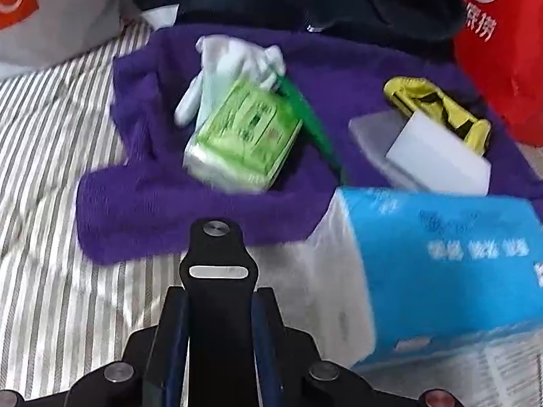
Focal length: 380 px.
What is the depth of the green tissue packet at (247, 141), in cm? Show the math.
Actual size: about 5.4 cm
Edges: (207, 120), (284, 162)
Size in pixels = sqrt((284 - 207)^2 + (162 - 120)^2) = 88 px
Depth = focal length * actual size / size in pixels = 380 * 5.4 / 88 = 23.3 cm
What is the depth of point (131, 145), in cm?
23.1
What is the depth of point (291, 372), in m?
0.08
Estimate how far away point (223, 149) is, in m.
0.23
